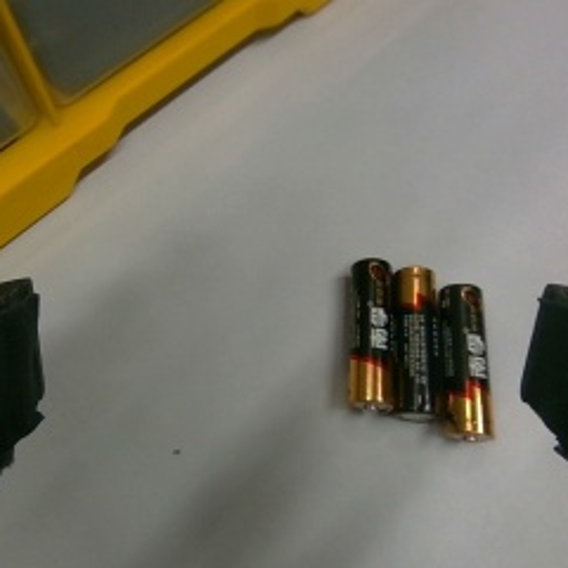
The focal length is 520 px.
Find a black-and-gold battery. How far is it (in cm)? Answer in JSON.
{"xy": [412, 287], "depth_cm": 16.8}
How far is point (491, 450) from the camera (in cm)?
15.9
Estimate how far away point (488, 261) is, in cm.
18.6
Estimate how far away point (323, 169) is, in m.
0.205
